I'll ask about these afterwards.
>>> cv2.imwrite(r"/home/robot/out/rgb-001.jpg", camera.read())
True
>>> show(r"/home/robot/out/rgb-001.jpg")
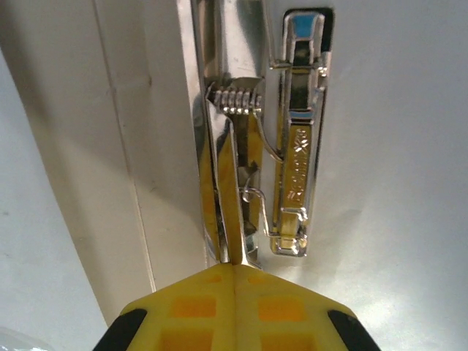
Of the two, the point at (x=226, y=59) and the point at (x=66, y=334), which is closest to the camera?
the point at (x=226, y=59)
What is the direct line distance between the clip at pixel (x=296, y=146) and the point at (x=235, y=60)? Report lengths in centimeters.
2.6 cm
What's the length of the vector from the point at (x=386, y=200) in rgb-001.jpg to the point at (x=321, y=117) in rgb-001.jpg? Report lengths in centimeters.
3.4 cm
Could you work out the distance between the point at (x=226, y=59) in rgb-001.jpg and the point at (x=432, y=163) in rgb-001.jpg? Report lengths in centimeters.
6.1 cm
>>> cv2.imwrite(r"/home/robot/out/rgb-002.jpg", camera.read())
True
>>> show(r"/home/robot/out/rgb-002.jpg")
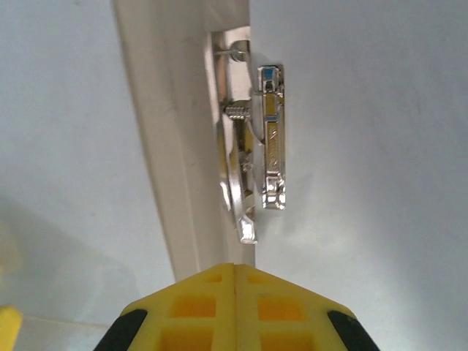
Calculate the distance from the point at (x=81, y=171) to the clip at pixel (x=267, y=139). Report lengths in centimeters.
11.0 cm
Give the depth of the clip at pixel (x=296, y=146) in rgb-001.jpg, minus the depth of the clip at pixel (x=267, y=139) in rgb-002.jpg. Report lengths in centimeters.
-6.4 cm
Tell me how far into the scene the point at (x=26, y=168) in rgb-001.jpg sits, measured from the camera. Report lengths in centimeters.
8.5 cm
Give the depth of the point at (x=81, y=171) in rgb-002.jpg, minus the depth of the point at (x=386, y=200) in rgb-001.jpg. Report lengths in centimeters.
8.3 cm
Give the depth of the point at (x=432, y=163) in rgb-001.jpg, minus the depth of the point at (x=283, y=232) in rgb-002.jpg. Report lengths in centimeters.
-8.3 cm
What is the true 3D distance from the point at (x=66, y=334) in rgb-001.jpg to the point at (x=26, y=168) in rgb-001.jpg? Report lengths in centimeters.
8.1 cm
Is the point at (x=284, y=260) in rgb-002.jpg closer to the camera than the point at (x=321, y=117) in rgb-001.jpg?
no
